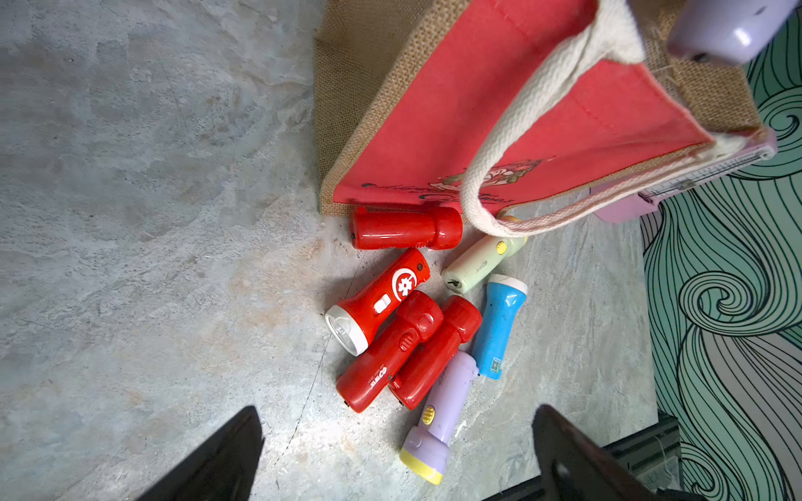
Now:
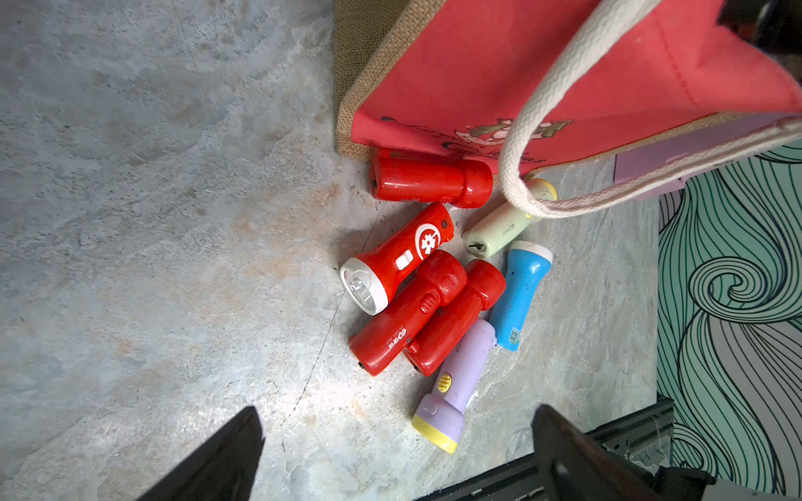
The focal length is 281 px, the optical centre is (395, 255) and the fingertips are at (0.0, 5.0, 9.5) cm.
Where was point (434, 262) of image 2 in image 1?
[412, 302]
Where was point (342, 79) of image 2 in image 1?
[322, 148]
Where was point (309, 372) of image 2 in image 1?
[300, 412]
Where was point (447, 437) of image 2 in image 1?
[432, 469]
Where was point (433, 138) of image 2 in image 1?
[409, 193]
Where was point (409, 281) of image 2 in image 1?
[390, 321]
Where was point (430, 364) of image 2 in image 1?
[413, 398]
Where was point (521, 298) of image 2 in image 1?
[500, 329]
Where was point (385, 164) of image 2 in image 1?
[361, 219]
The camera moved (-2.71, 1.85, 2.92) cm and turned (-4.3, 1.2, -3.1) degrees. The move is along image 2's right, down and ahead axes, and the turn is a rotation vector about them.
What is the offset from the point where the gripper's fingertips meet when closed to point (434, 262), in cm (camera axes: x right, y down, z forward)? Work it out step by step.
In image 1: (412, 302)
Lens distortion: small
Corrected for the turn = (412, 302) rotated by (4.3, -1.2, 3.1) degrees = (404, 281)
Disparity in x = 404 - 434 = -30 px
Pixels from centre = 404 - 395 = 9 px
Depth = (focal length * move right - pixels from centre * move ahead) / disparity = (281 * (-2.71) - 9 * 2.92) / (-30) = (-761.51 - 26.28) / (-30) = -787.79 / (-30) = 26.3 cm
Right of the camera = (x - centre x) * depth / focal length = (434 - 395) * 26.3 / 281 = 3.7 cm
Down from the camera = (y - centre y) * depth / focal length = (262 - 255) * 26.3 / 281 = 0.7 cm
From the fingertips = (right, down, depth) - fingertips = (3.7, 0.7, 26.3) - (0.0, 5.0, 9.5) = (3.7, -4.3, 16.8) cm
Would the fingertips close on that exact spot? no
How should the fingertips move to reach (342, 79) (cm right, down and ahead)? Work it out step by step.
In image 1: (322, 148)
Lens distortion: small
Corrected for the turn = (322, 148) rotated by (4.3, -1.2, 3.1) degrees = (320, 118)
Disparity in y = 118 - 79 = 39 px
Pixels from centre = 118 - 255 = -137 px
Depth = (focal length * move down - pixels from centre * move ahead) / disparity = (281 * 1.85 - (-137) * 2.92) / 39 = (519.85 - (-400.04)) / 39 = 919.89 / 39 = 23.6 cm
Right of the camera ~ -4.5 cm
Down from the camera ~ -13.9 cm
From the fingertips = (right, down, depth) - fingertips = (-4.5, -13.9, 23.6) - (0.0, 5.0, 9.5) = (-4.5, -18.9, 14.1) cm
Would the fingertips close on that exact spot? no
